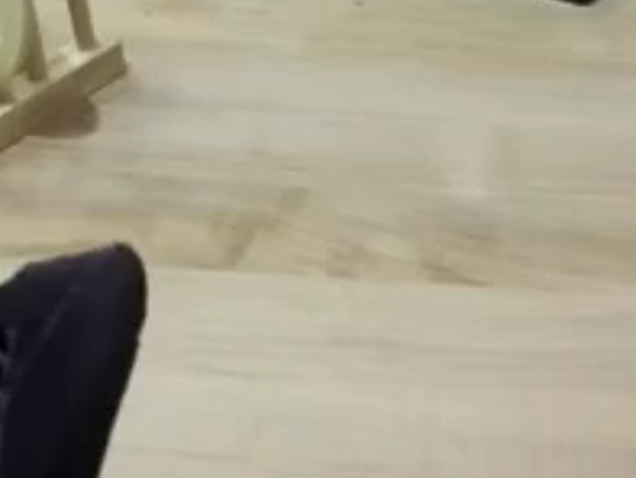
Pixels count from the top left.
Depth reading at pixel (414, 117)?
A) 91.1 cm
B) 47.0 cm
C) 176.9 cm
B)
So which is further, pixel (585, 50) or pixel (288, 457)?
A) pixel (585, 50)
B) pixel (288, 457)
A)
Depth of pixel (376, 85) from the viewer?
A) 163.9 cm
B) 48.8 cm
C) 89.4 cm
B)
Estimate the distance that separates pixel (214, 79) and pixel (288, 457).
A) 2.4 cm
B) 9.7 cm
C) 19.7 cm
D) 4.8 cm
C)
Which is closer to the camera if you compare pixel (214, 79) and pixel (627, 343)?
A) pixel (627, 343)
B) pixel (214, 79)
A)
